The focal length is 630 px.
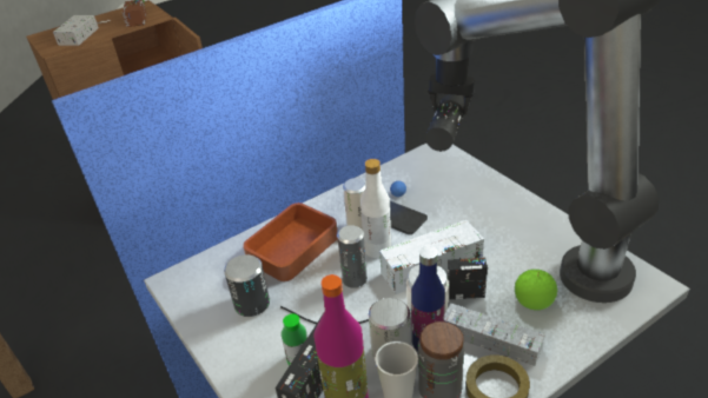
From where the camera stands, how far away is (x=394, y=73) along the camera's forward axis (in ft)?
5.775

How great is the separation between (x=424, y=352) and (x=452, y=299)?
0.896 feet

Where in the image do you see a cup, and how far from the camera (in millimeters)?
(397, 363), 1089 millimeters

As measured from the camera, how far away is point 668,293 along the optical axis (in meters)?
1.242

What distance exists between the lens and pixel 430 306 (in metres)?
1.087

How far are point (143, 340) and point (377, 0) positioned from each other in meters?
1.624

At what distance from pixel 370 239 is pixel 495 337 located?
34.6 centimetres

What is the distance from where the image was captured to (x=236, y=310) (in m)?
1.271

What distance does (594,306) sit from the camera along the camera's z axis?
1.229m

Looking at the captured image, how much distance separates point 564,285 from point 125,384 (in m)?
1.715

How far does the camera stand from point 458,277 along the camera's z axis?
122.9 cm

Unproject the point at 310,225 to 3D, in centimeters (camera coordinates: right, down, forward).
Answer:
(-10.2, 6.3, 147.7)

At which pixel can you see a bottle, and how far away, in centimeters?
(292, 336), 111.0 centimeters

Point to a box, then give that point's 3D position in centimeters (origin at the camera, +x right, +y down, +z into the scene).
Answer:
[496, 335], at (25.8, 24.7, 114.2)

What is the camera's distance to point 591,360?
113.1 centimetres

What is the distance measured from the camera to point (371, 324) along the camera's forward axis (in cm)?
110.2

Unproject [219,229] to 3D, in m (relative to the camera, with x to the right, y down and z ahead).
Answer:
(-0.352, 0.080, 1.655)
